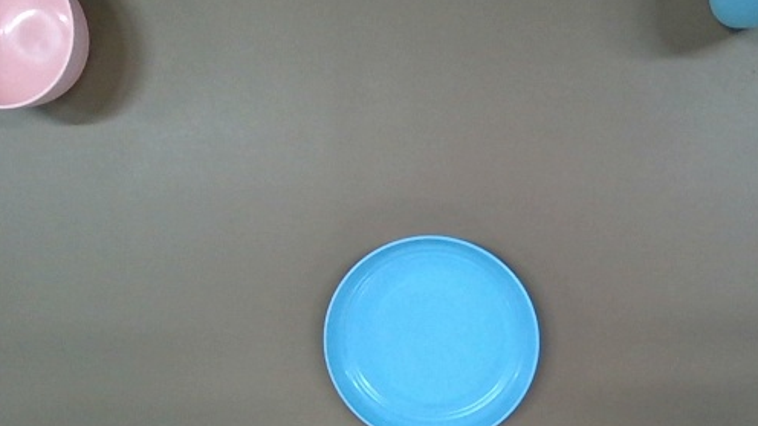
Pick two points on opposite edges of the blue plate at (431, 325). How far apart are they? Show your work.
True size ≈ 20.1 cm
Opposite edges: (324, 341), (538, 341)
Apparent size = 538 - 324 = 214 px
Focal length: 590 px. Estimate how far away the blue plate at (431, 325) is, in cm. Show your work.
Depth = focal length * true size / apparent size = 590 * 20.1 / 214 = 55.4 cm
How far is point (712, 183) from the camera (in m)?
0.54
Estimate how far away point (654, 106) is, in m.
0.53
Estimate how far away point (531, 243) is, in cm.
55.6
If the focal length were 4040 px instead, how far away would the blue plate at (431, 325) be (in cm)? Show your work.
Depth = focal length * true size / apparent size = 4040 * 20.1 / 214 = 379.5 cm
